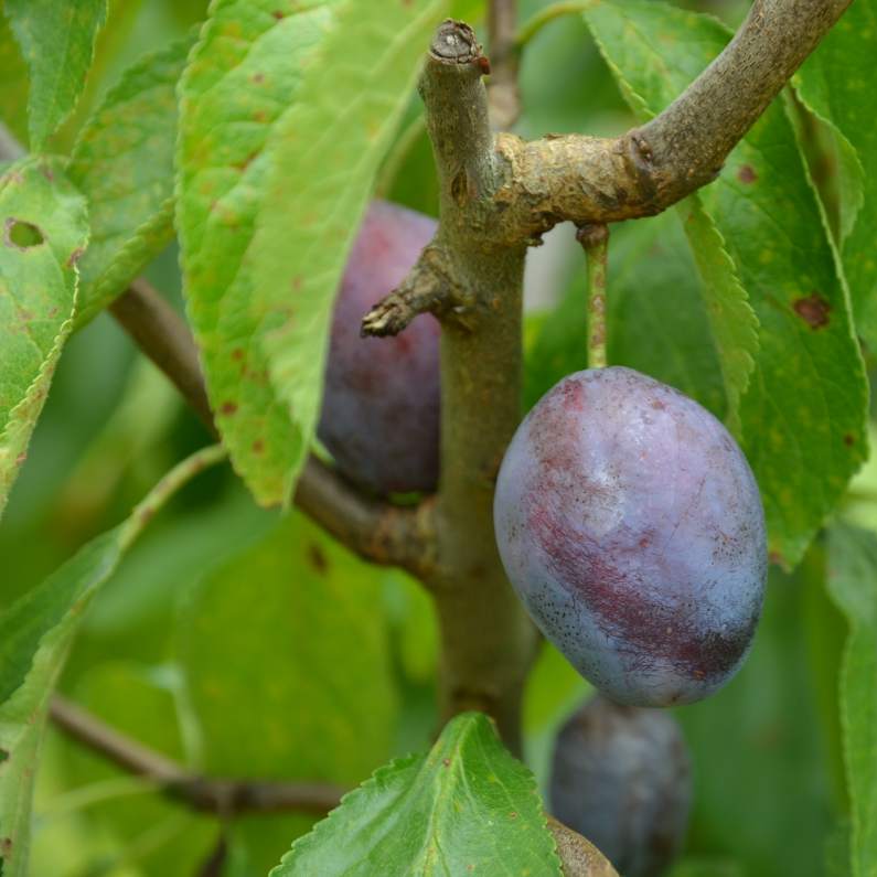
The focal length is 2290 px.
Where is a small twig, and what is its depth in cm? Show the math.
Location: (317, 480)
Edge pixels: (115, 300), (425, 573)
Size in pixels = √((425 − 115)² + (573 − 300)²) = 413 px
Real size ≈ 5.9 cm
Distance = focal length × real size / size in pixels = 2290 × 5.9 / 413 = 32.7 cm
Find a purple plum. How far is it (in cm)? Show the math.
Location: (634, 535)
Edge pixels: (576, 374), (693, 699)
Size in pixels = √((693 − 576)² + (699 − 374)²) = 345 px
Real size ≈ 4.2 cm
Distance = focal length × real size / size in pixels = 2290 × 4.2 / 345 = 27.9 cm
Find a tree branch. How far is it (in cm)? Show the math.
Location: (472, 397)
Edge pixels: (462, 27), (515, 747)
Size in pixels = √((515 − 462)² + (747 − 27)²) = 722 px
Real size ≈ 9.6 cm
Distance = focal length × real size / size in pixels = 2290 × 9.6 / 722 = 30.4 cm
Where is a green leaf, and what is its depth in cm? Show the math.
Location: (127, 177)
Edge pixels: (85, 322), (157, 52)
Size in pixels = √((157 − 85)² + (322 − 52)²) = 279 px
Real size ≈ 3.9 cm
Distance = focal length × real size / size in pixels = 2290 × 3.9 / 279 = 32.0 cm
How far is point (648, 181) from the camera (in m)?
0.271
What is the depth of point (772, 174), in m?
0.302
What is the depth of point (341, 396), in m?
0.332
